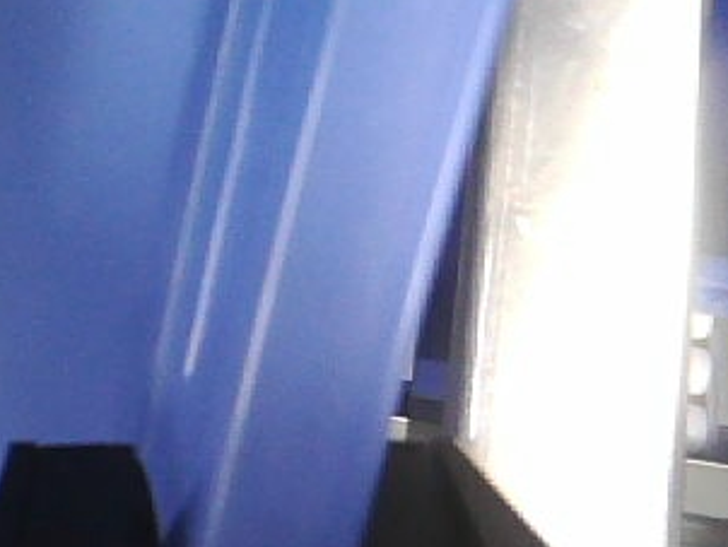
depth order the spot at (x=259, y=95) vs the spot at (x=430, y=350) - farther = The spot at (x=430, y=350).
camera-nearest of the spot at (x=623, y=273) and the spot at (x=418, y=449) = The spot at (x=418, y=449).
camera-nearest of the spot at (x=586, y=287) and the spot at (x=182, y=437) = The spot at (x=182, y=437).
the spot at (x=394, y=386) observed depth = 4 inches.
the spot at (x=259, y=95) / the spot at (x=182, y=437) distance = 2 inches.
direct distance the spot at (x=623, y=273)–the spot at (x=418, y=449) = 4 inches.
